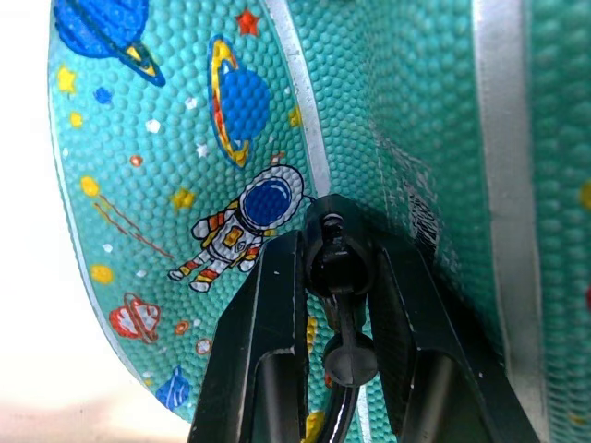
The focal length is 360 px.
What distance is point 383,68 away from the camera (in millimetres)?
63

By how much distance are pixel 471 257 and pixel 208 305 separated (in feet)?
0.204

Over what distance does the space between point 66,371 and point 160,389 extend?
7.1cm

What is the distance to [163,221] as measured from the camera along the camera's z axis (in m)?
0.075

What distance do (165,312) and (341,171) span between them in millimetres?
57

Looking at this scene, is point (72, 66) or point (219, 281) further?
point (219, 281)

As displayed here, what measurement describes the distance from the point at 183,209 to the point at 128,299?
2.5 cm

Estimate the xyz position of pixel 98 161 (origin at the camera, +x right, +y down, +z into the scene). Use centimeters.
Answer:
(-3.7, -1.0, 6.7)

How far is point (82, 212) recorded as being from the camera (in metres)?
0.070

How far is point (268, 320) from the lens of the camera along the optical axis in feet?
0.206

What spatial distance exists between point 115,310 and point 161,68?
0.174ft

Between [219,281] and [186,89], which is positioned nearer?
[186,89]

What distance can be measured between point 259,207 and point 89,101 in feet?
0.141

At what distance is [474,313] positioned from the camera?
6.4cm

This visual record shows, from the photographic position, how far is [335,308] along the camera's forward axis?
83 mm

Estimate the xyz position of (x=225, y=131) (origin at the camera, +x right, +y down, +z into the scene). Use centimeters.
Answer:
(-1.4, -1.8, 7.5)

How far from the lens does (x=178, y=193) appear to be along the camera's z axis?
74 mm

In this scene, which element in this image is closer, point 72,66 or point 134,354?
point 72,66

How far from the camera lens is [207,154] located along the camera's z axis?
74 millimetres

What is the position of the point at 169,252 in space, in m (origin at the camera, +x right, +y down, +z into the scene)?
(-0.028, 0.008, 0.079)

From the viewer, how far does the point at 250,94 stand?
0.076m
